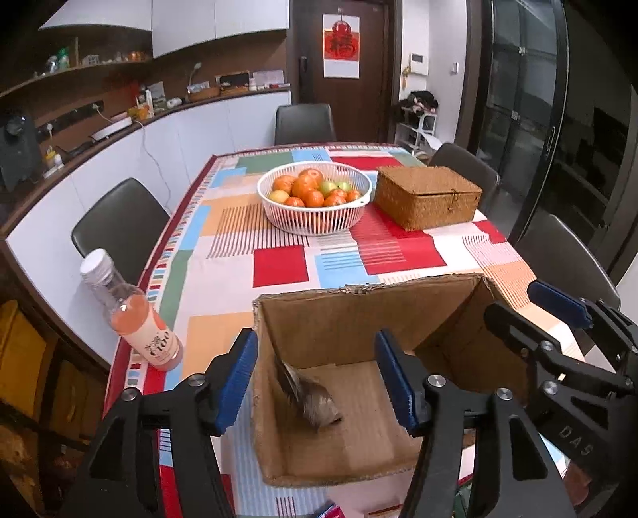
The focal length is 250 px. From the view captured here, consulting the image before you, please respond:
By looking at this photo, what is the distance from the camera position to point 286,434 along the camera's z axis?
0.765 ft

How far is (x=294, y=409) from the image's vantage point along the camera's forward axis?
256 mm

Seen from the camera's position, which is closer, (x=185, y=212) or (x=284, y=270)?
(x=284, y=270)

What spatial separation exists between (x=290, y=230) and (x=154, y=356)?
34.9 cm

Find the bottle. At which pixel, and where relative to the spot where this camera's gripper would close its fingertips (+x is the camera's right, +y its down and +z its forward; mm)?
[136, 315], offset (-206, 16, 92)

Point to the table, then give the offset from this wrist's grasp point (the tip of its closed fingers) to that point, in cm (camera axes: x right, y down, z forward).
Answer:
(279, 263), offset (-6.6, -4.8, 31.3)

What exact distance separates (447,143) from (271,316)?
0.986 m

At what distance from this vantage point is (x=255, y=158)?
2.880 feet

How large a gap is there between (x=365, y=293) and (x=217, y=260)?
1.117 feet

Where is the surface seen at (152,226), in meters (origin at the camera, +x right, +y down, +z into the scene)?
(-0.560, -0.153, 0.691)

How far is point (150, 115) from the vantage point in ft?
3.542

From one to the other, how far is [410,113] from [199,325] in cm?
222.4

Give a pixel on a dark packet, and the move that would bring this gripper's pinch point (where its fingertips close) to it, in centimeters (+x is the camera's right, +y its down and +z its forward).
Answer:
[309,401], offset (-0.7, 9.8, 9.5)

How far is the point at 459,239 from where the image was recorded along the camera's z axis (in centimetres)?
49.4

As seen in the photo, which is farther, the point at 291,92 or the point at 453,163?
the point at 291,92

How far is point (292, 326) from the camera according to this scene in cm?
22.3

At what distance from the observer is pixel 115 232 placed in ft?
1.820

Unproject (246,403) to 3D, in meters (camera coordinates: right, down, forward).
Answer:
(-0.088, 0.166, 0.268)

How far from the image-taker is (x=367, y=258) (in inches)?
17.72
